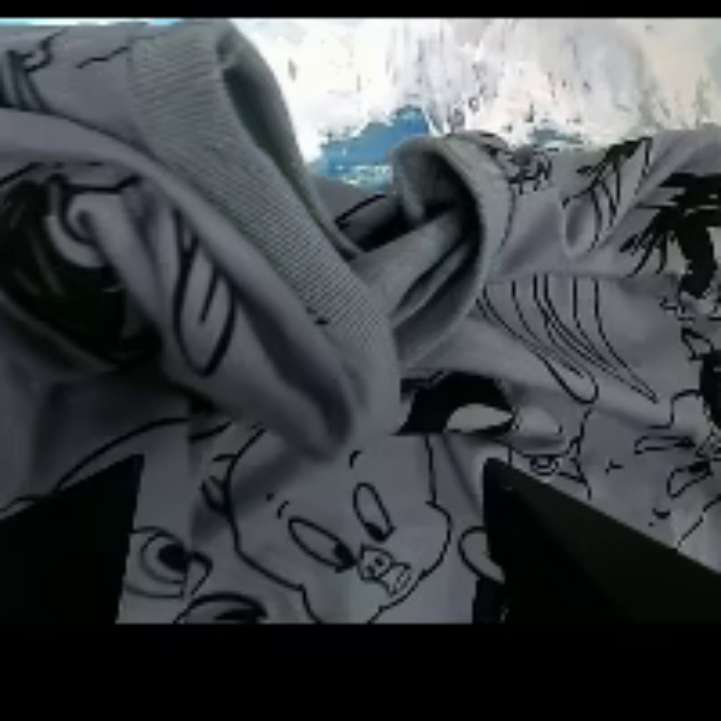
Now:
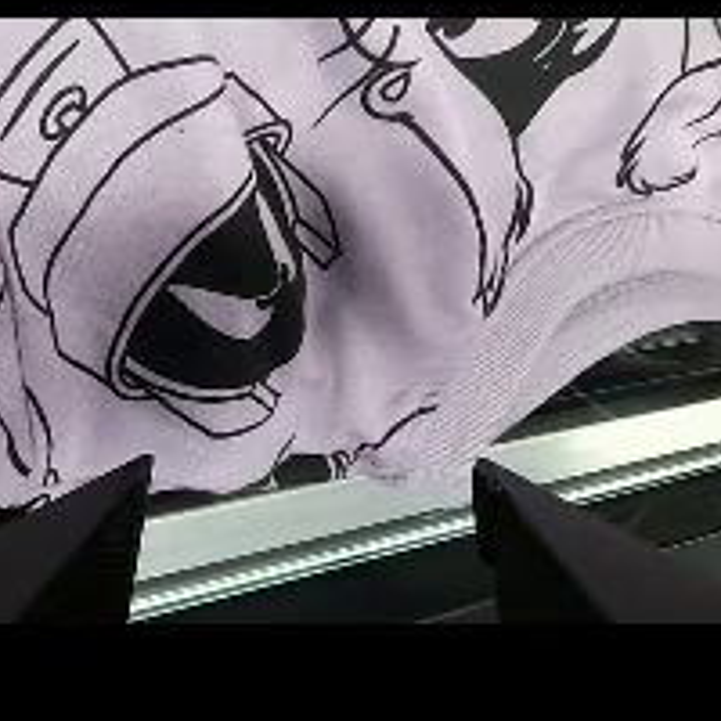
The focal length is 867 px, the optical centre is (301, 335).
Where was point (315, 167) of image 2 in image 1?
out of view
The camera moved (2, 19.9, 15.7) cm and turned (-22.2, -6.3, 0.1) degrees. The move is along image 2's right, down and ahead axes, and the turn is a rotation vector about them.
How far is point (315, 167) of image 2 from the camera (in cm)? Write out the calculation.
In image 1: out of view, so can't triangulate
Estimated depth ≈ 24.6 cm
